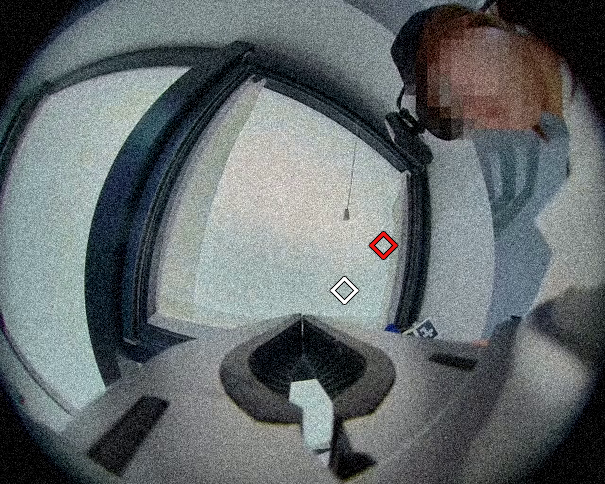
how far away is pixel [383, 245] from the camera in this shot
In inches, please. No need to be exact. 20
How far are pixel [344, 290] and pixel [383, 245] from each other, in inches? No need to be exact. 9
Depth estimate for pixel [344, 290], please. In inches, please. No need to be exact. 17
